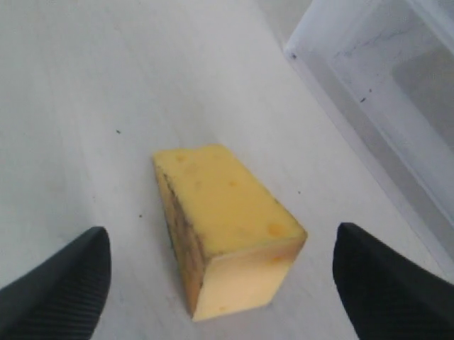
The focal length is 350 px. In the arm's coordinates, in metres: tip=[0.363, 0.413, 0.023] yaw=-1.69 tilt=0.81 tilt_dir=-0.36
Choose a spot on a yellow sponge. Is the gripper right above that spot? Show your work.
Yellow sponge: pixel (227, 227)
Spot straight below the gripper: (223, 248)
Offset right in the picture ≈ -0.002 m
Offset up in the picture ≈ 0.005 m
Picture right, in the arm's axes = (cos(yaw), sin(yaw)) = (cos(-1.69), sin(-1.69)) = (-0.119, -0.993)
Picture up, in the arm's axes = (-sin(yaw), cos(yaw)) = (0.993, -0.119)
Move = offset right * picture right + offset up * picture up = -0.002 * (-0.119, -0.993) + 0.005 * (0.993, -0.119) = (0.005, 0.001) m
Target = tip + move = (0.363, 0.413) + (0.005, 0.001) = (0.368, 0.414) m
Distance to move = sqrt(0.005^2 + 0.001^2) = 0.005 m
Lined up (within 0.02 m)? 0.005 < 0.02, so yes
